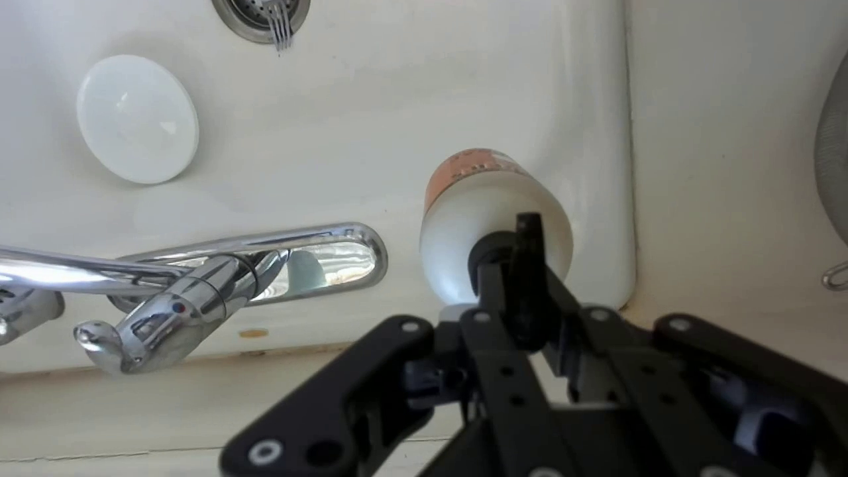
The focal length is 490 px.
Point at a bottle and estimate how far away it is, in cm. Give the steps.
Position in the image: (481, 187)
Edge pixels: (420, 239), (559, 203)
Size in the image = √((559 − 420)² + (239 − 203)²) = 144 px
Physical size ≈ 5.9 cm
Depth = focal length × physical size / size in the image = 490 × 5.9 / 144 = 20.1 cm
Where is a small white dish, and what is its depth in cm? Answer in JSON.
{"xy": [136, 114], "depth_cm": 54.1}
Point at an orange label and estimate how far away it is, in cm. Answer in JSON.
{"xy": [475, 161], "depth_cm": 22.7}
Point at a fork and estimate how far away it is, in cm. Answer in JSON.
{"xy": [281, 35], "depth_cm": 53.1}
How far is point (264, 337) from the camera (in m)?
0.422
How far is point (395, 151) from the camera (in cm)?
54.5
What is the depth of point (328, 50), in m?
0.526
